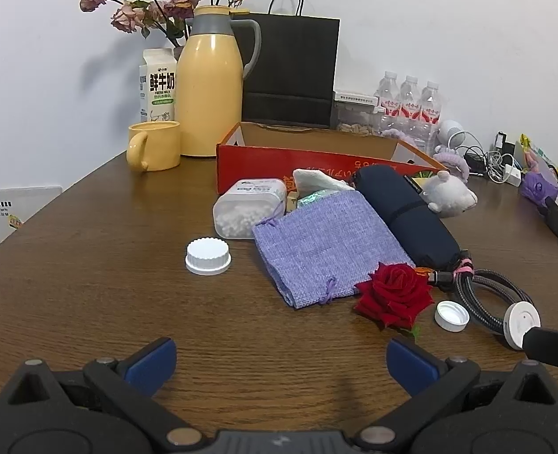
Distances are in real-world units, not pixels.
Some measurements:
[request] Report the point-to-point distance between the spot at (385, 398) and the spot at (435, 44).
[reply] Around 92.4 cm.
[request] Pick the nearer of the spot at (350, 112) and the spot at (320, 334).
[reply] The spot at (320, 334).
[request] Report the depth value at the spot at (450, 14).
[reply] Around 70.4 cm.
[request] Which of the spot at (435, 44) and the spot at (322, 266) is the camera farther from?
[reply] The spot at (435, 44).
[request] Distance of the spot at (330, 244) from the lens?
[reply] Around 28.4 cm.
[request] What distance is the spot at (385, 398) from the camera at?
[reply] Around 17.1 cm.
